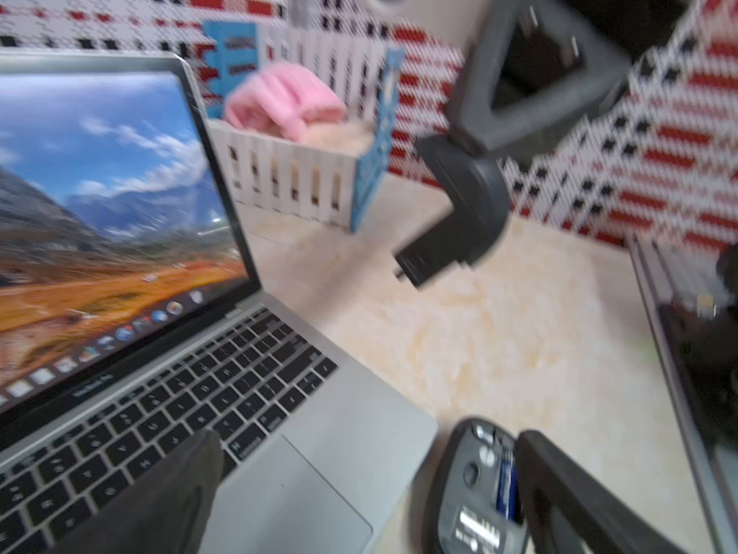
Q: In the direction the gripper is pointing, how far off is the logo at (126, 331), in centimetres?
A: 13.1
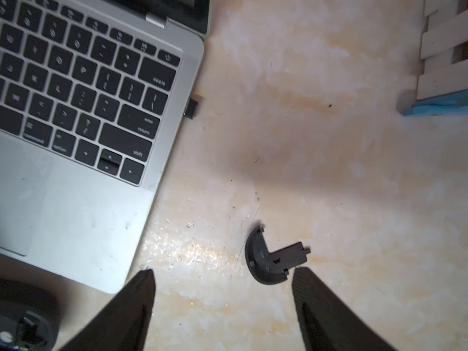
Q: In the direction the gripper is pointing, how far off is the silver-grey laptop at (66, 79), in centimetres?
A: 10.1
